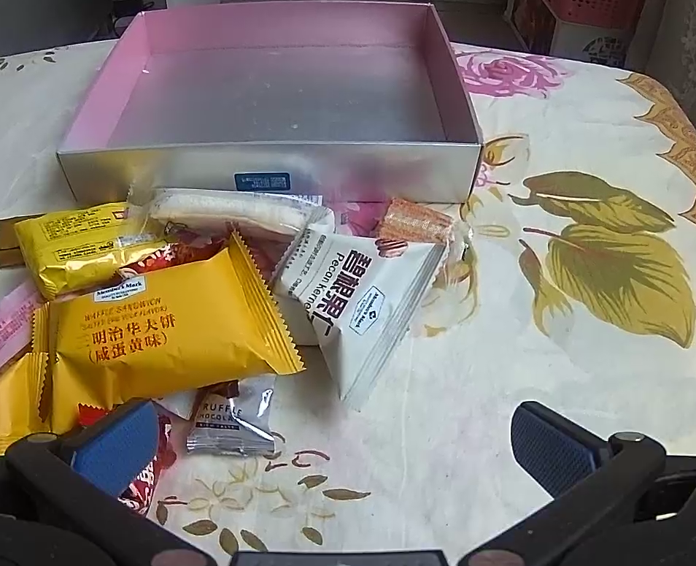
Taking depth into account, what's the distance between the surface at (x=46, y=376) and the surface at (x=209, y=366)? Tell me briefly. Just about 7.4 cm.
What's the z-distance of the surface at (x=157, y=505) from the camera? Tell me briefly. Maybe 21.4 cm.
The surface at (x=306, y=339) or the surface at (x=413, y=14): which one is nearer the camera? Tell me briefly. Should be the surface at (x=306, y=339).
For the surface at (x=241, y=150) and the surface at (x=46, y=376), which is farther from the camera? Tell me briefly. Looks like the surface at (x=241, y=150).
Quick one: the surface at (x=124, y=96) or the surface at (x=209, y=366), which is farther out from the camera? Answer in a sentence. I think the surface at (x=124, y=96).
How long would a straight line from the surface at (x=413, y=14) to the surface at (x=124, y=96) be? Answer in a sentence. I'd say 24.7 cm.
